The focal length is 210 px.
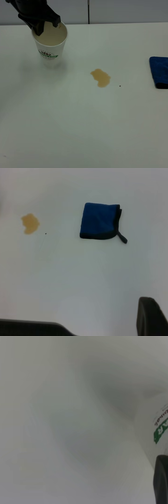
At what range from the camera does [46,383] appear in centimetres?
29.5

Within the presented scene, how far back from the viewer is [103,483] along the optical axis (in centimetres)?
28.6

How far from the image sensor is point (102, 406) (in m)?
0.279

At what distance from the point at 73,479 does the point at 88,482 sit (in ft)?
0.069

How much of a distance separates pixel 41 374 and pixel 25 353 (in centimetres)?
3.5

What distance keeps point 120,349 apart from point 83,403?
0.271 feet

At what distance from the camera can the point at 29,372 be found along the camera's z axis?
29.9 cm

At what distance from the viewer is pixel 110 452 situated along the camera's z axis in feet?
0.922

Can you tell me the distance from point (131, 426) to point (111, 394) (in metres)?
0.049

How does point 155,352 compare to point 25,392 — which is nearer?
point 155,352

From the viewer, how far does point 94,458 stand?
286 millimetres

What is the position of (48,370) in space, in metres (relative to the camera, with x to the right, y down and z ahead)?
(-0.047, -0.067, 0.293)

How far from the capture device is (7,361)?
0.306 metres

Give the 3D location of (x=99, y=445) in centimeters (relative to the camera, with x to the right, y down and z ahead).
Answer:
(2.0, 3.4, 28.3)

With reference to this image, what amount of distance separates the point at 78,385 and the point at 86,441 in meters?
0.076

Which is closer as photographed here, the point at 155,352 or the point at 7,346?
the point at 155,352

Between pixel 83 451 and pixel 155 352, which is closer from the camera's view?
pixel 155 352

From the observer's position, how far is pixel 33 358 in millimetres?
293

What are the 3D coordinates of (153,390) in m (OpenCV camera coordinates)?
(0.085, -0.037, 0.264)

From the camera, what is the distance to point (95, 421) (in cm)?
28.2

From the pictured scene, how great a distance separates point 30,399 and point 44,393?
0.022m
